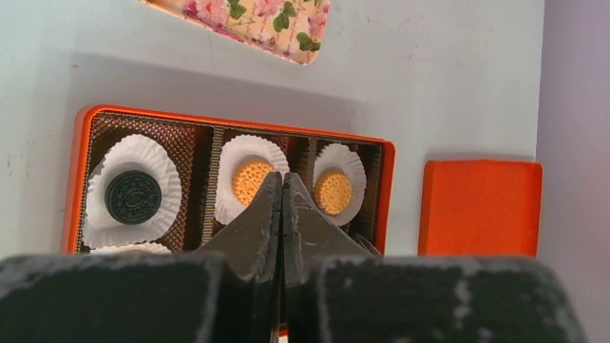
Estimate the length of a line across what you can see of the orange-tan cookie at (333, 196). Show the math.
Actual size ~ 5.0 cm
Edge pixels: (333, 172), (333, 215)
Apparent size = 215 - 172 = 43 px
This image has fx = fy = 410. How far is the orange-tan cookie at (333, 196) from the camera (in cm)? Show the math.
Depth = focal length * actual size / apparent size = 410 * 5.0 / 43 = 47.7 cm
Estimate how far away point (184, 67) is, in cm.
38.3
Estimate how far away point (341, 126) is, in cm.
49.3
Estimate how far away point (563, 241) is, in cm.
77.2
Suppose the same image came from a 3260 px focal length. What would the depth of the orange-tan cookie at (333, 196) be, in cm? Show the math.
Depth = focal length * actual size / apparent size = 3260 * 5.0 / 43 = 379.1 cm
